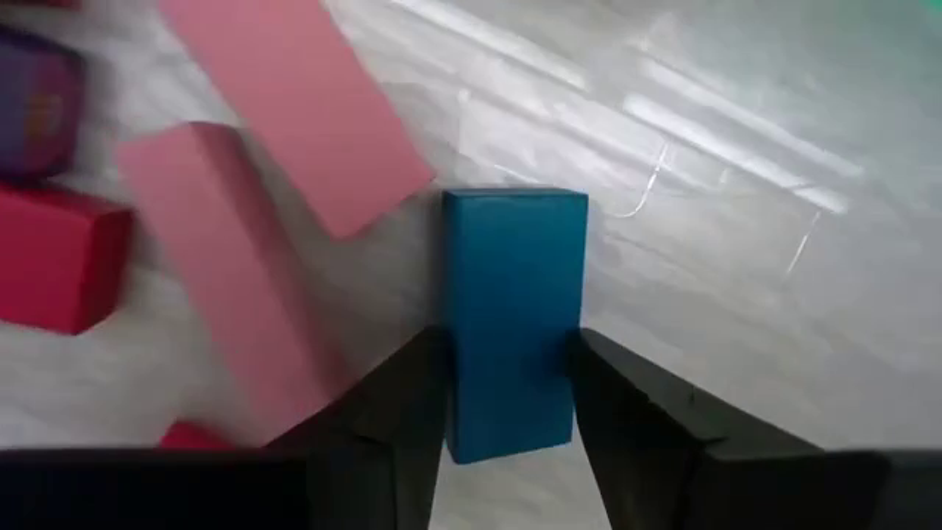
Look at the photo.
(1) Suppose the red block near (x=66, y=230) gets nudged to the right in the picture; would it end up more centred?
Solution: yes
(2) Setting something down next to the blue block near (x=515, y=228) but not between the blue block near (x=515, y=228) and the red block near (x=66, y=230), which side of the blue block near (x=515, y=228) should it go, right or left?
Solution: right
